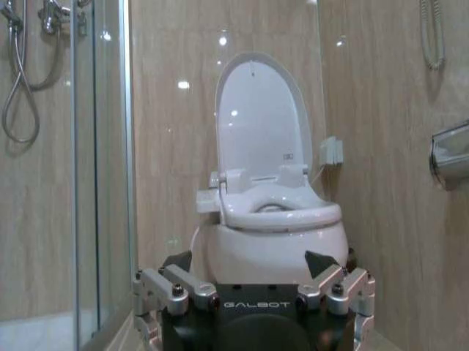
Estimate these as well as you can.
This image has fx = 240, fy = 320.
Is the toilet lid at (262,126) small enough across to fit a 80cm opening? -> Yes
From the camera, how far is the toilet lid at (262,126)? Measure in centimetres. Answer in a sentence. -> It's roughly 103.0cm from the lens.
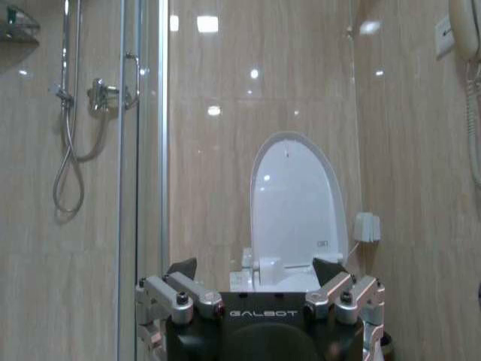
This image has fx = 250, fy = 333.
From the camera, how far is the toilet lid at (297,219)? Measure in centimetres. Answer in a sentence. -> It's roughly 103.7cm from the lens.
